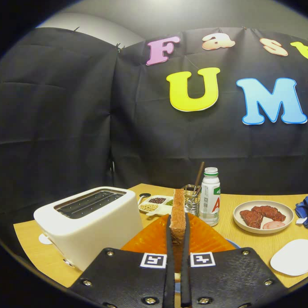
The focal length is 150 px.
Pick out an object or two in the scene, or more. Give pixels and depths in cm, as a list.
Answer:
- little divided white dish (155, 204): 52.2 cm
- thin brown bread slice (178, 211): 12.9 cm

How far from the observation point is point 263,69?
0.48 meters

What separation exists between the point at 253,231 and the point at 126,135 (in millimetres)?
895

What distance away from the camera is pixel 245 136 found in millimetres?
581

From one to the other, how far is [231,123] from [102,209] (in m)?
0.67

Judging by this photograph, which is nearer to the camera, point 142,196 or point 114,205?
point 114,205

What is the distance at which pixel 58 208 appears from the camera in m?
0.22

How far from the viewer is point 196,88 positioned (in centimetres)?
70.4

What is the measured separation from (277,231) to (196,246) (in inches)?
14.47

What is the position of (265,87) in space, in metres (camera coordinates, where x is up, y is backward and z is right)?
(0.400, -0.499, 0.540)

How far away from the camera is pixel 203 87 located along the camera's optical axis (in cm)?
68.3

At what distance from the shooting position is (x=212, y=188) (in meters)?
0.35

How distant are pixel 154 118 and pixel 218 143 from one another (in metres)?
0.40

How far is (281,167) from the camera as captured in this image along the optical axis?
0.48 metres

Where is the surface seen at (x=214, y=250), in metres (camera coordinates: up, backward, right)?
(-0.071, -0.066, 0.035)

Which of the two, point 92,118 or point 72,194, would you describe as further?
point 92,118

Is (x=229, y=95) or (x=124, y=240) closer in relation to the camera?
(x=124, y=240)

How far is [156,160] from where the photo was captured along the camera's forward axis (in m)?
0.84
